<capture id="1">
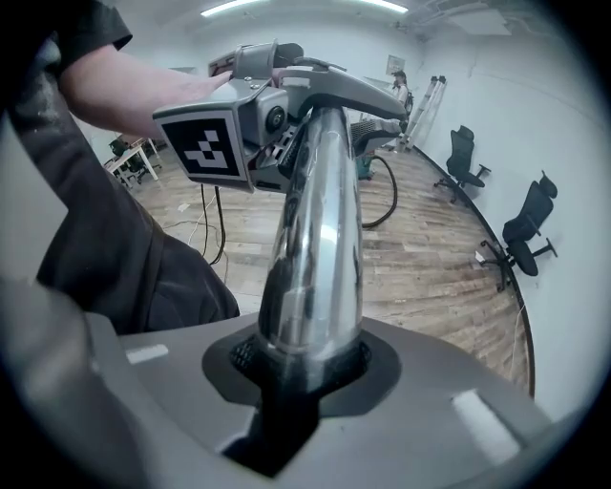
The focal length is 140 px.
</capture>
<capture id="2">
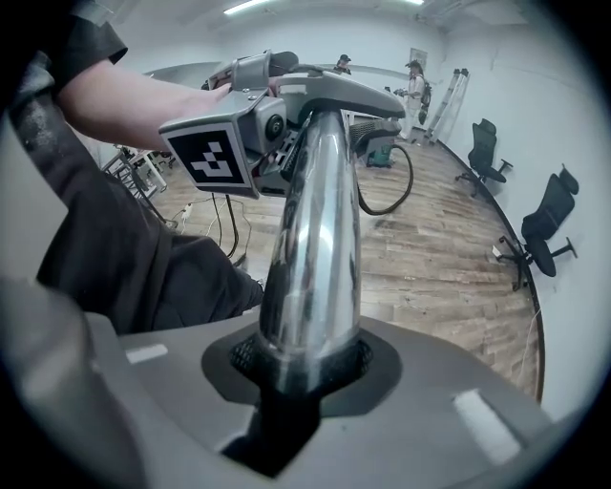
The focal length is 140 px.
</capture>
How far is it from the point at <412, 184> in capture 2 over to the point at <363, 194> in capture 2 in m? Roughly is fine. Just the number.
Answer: 0.7
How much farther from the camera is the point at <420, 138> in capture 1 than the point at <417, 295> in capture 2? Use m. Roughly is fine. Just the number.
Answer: 1.7
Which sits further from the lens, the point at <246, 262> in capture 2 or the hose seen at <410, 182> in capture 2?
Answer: hose seen at <410, 182> in capture 2
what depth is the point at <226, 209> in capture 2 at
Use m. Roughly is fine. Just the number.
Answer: 1.3
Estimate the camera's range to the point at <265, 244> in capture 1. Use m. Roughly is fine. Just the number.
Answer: 1.1
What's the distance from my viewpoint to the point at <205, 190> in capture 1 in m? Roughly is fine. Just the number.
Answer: 1.5
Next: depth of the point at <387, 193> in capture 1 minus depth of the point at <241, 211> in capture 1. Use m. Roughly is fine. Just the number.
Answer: 0.2
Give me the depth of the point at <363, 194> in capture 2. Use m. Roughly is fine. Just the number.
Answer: 1.3
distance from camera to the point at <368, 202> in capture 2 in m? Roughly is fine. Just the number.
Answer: 1.3
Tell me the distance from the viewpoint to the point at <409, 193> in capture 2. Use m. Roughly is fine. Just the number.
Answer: 1.3
